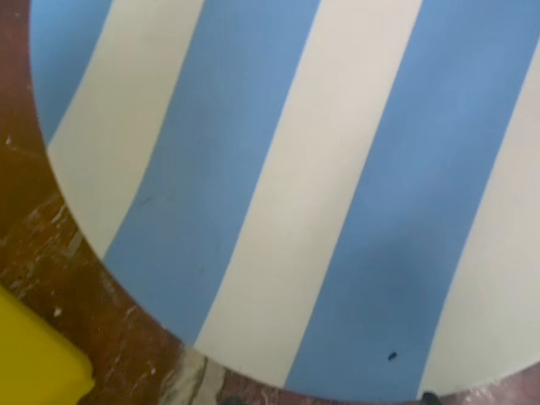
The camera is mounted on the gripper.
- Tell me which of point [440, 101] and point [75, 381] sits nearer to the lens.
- Point [440, 101]
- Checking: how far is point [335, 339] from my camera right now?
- 4.9 inches
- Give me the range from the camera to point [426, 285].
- 4.6 inches
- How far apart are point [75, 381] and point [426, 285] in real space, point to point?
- 4.3 inches
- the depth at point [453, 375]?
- 4.6 inches
